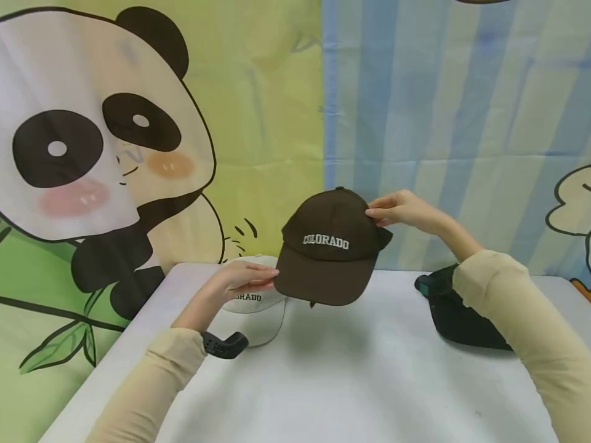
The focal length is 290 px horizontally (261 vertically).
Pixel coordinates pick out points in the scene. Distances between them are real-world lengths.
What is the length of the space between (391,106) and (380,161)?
0.362ft

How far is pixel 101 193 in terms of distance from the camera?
56.4 cm

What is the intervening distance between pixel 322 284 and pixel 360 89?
1.231 feet

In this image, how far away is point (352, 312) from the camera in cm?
60.6

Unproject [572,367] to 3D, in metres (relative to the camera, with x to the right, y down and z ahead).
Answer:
(0.239, 0.140, 0.236)

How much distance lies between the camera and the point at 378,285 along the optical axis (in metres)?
0.663

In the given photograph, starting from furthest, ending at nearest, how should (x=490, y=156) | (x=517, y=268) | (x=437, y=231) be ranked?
(x=490, y=156)
(x=437, y=231)
(x=517, y=268)

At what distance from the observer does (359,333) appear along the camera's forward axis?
0.561 m

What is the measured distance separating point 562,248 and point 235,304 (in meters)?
0.740

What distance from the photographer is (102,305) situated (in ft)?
1.995

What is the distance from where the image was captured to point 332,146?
570mm

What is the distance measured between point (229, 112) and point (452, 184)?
475 mm

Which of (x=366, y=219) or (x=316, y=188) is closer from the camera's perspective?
(x=366, y=219)

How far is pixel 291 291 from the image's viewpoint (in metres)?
0.436

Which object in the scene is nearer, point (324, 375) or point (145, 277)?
point (324, 375)

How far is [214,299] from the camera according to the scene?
39.6 centimetres

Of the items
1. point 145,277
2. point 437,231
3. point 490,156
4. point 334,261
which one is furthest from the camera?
point 145,277

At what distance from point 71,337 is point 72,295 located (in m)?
0.082

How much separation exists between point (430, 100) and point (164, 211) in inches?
24.98

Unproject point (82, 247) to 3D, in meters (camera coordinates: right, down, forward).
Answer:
(-0.403, 0.054, 0.572)

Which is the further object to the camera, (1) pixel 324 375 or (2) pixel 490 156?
(2) pixel 490 156

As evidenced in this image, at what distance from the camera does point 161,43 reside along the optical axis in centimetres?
50.1

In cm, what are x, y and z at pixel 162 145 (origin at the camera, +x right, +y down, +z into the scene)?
(-27.5, -17.6, 61.8)
